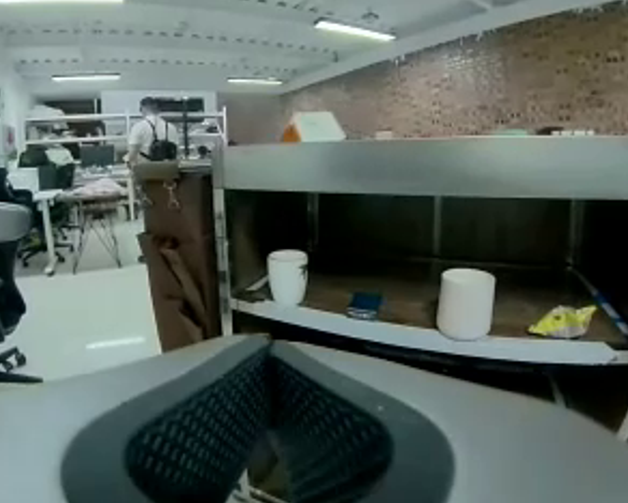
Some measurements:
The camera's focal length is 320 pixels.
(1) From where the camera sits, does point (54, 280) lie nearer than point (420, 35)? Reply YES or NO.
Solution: YES
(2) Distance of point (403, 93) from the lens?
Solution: It's 13.5 feet away.
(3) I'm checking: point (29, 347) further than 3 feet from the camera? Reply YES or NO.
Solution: YES
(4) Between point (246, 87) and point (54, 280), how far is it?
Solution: roughly 12.6 feet
